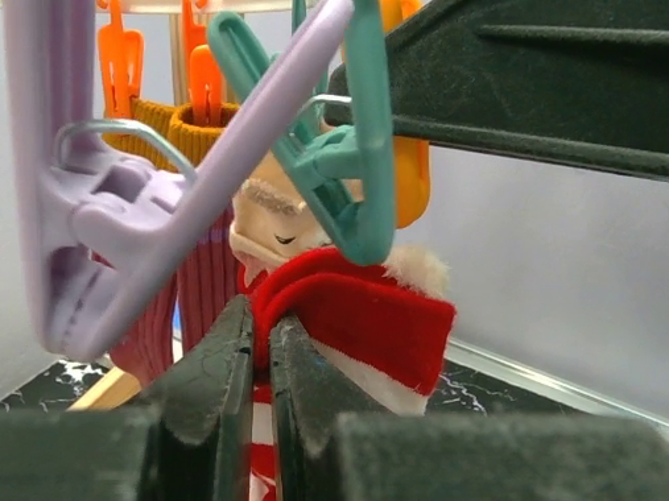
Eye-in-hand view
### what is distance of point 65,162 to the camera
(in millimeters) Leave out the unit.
74

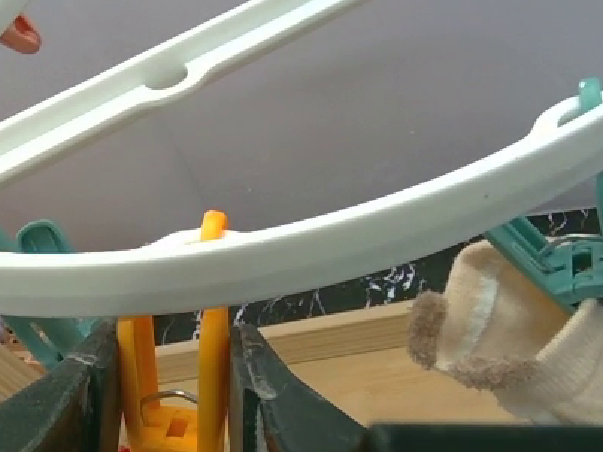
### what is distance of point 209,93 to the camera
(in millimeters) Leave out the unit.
673

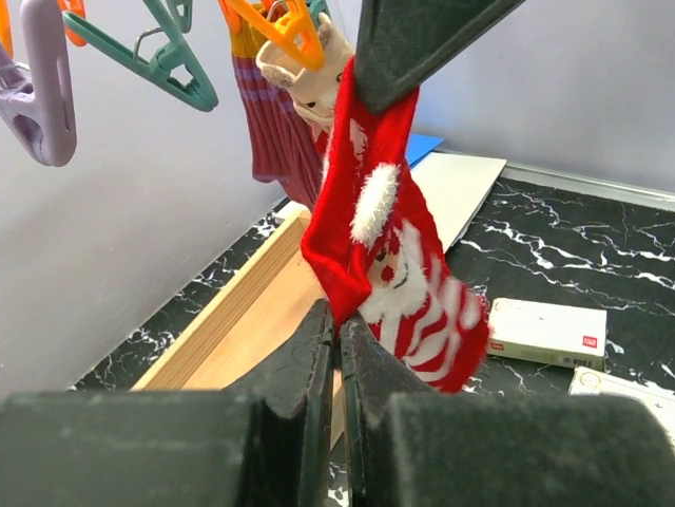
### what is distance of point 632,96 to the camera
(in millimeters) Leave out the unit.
554

